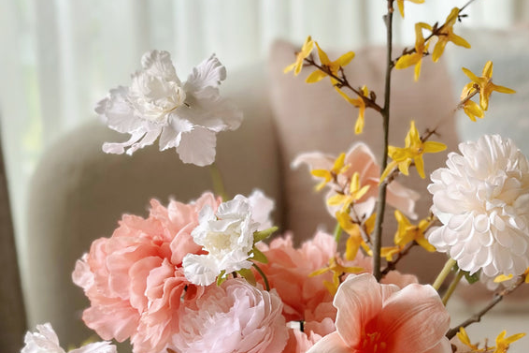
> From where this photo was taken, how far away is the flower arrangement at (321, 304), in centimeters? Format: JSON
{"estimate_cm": 116}
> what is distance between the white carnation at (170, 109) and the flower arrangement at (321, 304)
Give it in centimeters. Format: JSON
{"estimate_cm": 19}
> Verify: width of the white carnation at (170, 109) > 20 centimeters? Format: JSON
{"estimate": false}
